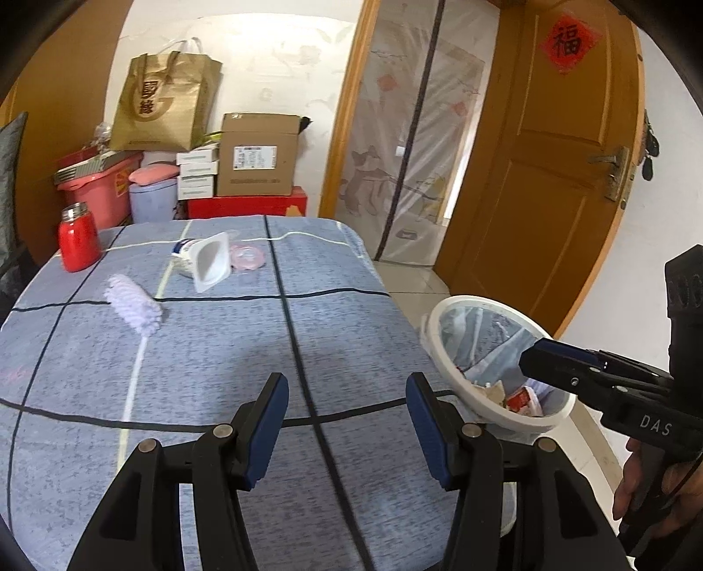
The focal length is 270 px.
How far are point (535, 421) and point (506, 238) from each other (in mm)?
998

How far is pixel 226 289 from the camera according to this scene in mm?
306

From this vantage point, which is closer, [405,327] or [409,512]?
[409,512]

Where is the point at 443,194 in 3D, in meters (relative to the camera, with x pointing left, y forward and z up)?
(-0.557, 1.411, 0.657)

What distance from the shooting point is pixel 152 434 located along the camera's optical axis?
0.145 meters

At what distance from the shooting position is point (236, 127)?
607mm

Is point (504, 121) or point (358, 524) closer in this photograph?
point (358, 524)

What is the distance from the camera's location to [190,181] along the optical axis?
65.6 cm

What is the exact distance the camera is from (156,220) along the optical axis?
2.189ft

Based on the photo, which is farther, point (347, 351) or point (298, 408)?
point (347, 351)

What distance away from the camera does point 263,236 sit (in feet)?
1.447

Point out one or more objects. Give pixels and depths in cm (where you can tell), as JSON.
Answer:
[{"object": "tipped white yogurt cup", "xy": [204, 262], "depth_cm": 29.2}, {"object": "red flask", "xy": [79, 240]}, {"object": "lilac brush", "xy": [132, 303], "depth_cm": 20.7}, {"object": "gold paper bag", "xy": [165, 103]}, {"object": "pink lid", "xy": [248, 257], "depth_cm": 33.3}, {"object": "blue cloth-covered table", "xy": [211, 352], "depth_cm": 22.7}]

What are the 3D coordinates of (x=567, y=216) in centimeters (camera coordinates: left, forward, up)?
(-70.9, 62.6, 29.4)

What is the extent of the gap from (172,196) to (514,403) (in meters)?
0.988

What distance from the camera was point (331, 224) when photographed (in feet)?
1.761

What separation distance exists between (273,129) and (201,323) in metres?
0.680

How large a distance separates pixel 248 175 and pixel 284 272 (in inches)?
21.80

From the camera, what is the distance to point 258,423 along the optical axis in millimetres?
81
